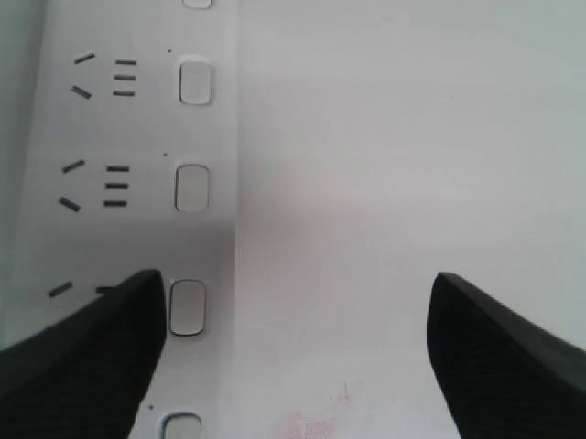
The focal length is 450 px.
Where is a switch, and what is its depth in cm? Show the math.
Pixel: (196, 72)
Edge pixels: (179, 83), (211, 83)
Apparent size = 211 - 179 = 32 px
True size: about 1.2 cm
Distance = focal length * true size / apparent size = 450 * 1.2 / 32 = 16.9 cm
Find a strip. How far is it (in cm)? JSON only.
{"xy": [68, 285], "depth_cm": 14.7}
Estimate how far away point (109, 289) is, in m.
0.149
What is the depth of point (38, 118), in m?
0.159
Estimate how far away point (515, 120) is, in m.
0.221
